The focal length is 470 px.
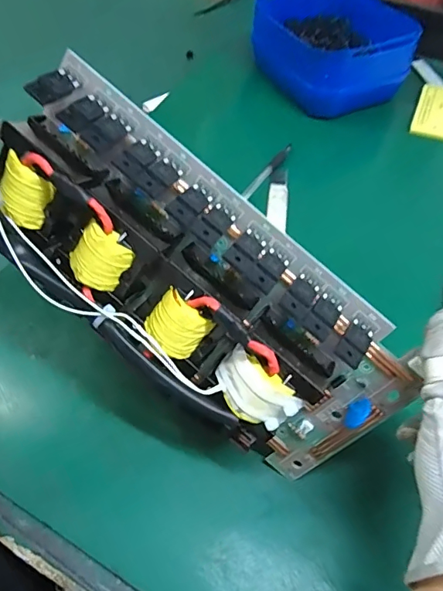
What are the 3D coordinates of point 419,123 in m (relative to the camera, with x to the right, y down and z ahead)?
(0.239, -0.208, 0.604)

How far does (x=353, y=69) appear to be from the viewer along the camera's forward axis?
558mm

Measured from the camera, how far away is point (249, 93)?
69.6cm

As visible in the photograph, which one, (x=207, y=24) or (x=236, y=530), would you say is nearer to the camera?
(x=236, y=530)

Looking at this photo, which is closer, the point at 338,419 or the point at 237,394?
the point at 237,394

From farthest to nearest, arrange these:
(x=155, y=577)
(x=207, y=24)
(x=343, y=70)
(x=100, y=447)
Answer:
(x=207, y=24) → (x=343, y=70) → (x=100, y=447) → (x=155, y=577)

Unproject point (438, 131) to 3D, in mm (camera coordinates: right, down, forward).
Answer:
(259, -195, 597)

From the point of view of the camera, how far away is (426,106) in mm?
621

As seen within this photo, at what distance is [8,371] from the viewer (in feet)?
1.282

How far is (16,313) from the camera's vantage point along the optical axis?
0.423 m

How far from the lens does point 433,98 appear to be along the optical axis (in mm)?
631

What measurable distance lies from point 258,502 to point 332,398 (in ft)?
0.327

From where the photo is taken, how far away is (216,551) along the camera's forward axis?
31.3 centimetres

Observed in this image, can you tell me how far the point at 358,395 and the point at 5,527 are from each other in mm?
259

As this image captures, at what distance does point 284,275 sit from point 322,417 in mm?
104

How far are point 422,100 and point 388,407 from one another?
48.4 centimetres

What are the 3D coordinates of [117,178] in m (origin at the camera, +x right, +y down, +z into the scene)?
(-0.065, -0.072, 0.291)

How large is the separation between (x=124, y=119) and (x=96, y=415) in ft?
0.732

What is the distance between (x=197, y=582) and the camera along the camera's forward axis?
0.303m

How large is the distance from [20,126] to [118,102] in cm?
5.8

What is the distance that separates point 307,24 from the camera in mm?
684

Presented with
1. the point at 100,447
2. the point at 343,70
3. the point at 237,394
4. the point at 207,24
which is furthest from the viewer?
the point at 207,24

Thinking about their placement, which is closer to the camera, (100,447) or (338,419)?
(338,419)
